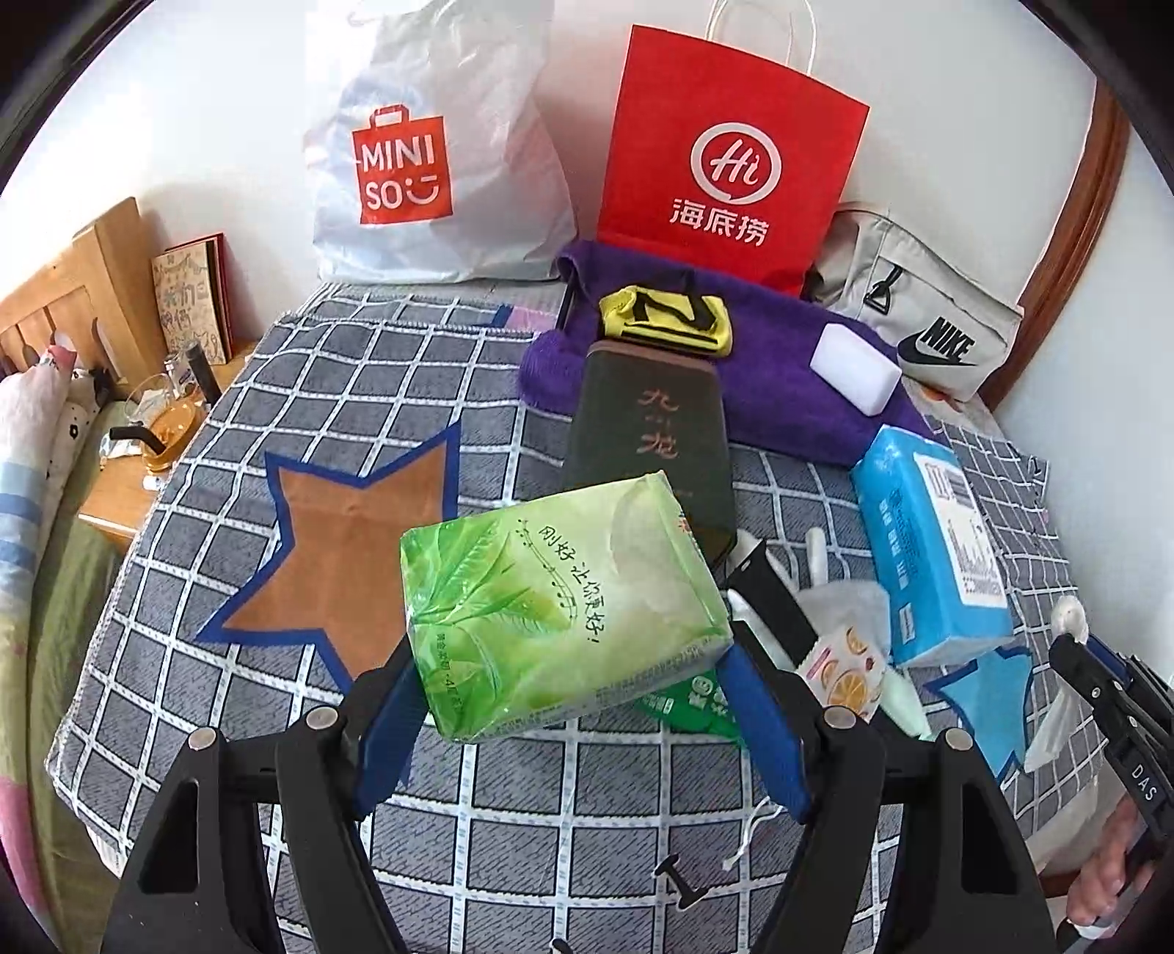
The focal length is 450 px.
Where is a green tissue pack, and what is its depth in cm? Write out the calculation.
Position in the image: (562, 602)
Edge pixels: (534, 500), (592, 712)
Size in the image = √((592 − 534)² + (712 − 500)²) = 220 px
Real size ≈ 5.3 cm
Depth = focal length × real size / size in the image = 450 × 5.3 / 220 = 10.8 cm
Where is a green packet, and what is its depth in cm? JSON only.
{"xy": [698, 705], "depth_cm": 19.1}
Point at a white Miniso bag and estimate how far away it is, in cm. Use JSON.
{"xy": [434, 169], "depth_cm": 25.2}
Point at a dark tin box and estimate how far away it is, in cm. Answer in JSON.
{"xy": [650, 441], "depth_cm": 20.3}
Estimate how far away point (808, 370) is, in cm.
37.3
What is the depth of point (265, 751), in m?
0.061
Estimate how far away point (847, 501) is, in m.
0.290
